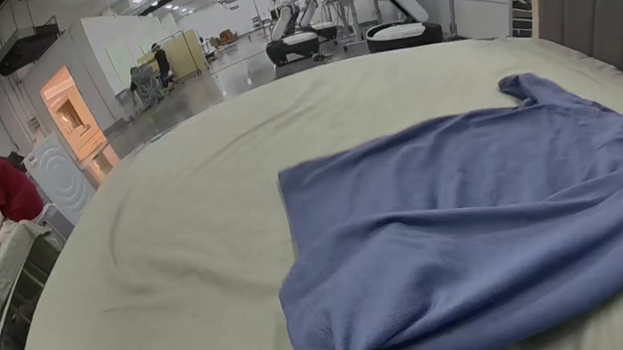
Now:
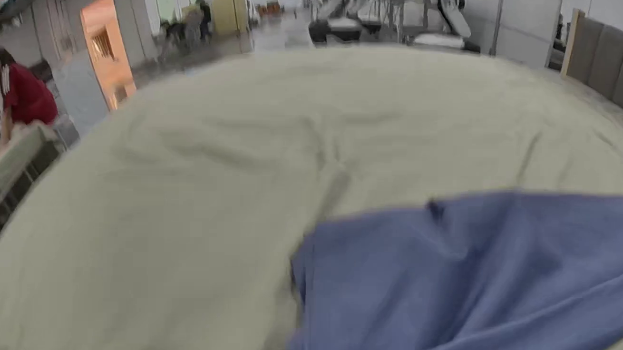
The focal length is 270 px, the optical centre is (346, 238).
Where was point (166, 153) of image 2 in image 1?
[159, 267]
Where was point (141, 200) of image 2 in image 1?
[152, 338]
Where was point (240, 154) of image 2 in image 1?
[240, 264]
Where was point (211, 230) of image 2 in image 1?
out of view
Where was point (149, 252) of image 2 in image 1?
out of view
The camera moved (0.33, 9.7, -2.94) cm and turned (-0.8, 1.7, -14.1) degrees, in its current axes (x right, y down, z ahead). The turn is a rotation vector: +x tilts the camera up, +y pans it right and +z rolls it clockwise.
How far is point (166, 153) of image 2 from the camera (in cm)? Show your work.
In image 1: (159, 267)
Lens distortion: too large to triangulate
Depth ≈ 33.0 cm
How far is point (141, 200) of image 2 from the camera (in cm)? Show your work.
In image 1: (152, 338)
Lens distortion: too large to triangulate
Depth ≈ 26.1 cm
